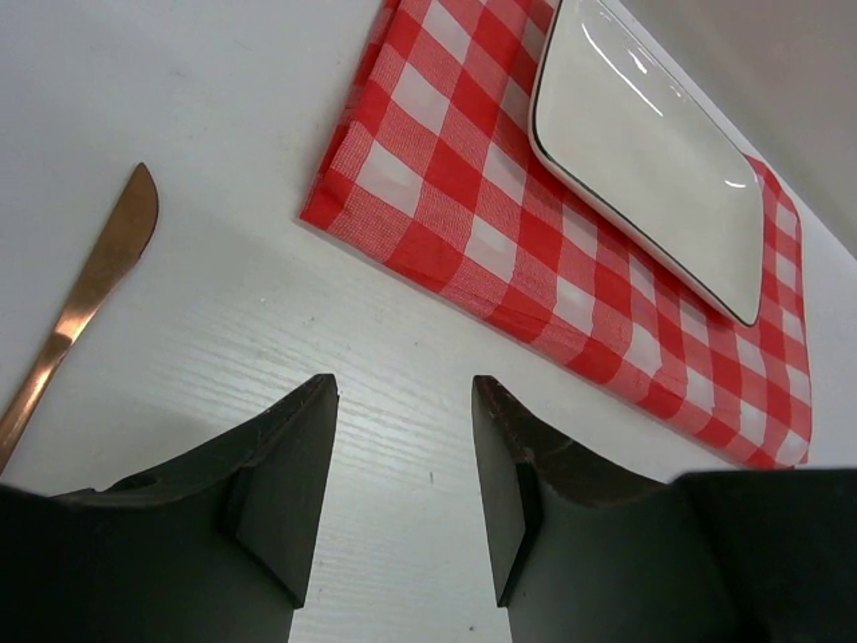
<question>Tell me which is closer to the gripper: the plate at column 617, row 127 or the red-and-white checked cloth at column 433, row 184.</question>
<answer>The red-and-white checked cloth</answer>
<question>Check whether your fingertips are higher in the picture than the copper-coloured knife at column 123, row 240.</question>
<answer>No</answer>
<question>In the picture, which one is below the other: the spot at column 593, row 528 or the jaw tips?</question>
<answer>The spot at column 593, row 528</answer>
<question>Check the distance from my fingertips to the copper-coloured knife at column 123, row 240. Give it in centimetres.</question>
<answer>12.6 centimeters</answer>
